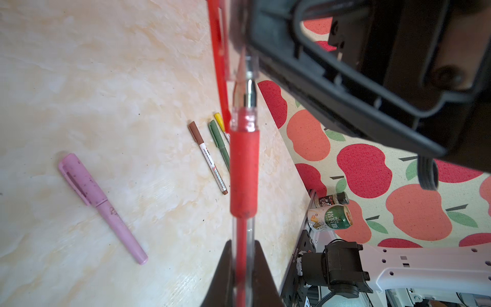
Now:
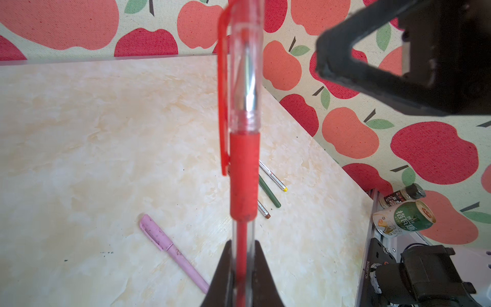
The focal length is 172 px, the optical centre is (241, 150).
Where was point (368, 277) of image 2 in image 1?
[295, 261]
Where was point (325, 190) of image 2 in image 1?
[278, 181]
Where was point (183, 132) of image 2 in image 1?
[147, 68]
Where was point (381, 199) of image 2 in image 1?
[316, 199]
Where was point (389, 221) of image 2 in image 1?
[320, 218]
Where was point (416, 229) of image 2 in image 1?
[337, 228]
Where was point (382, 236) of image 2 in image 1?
[311, 229]
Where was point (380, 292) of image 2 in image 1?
[301, 274]
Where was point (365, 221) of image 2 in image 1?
[302, 214]
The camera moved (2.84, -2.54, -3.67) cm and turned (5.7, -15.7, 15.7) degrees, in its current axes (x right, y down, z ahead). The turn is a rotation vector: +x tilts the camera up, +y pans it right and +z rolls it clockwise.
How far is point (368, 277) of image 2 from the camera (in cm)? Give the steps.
Match in image 1: (295, 261)
Lens distortion: small, but non-square pixels can throw off triangulation
Depth: about 36.7 cm
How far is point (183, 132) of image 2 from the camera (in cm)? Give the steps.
Match in image 1: (147, 68)
Lens distortion: small, but non-square pixels can throw off triangulation
Depth: about 37.9 cm
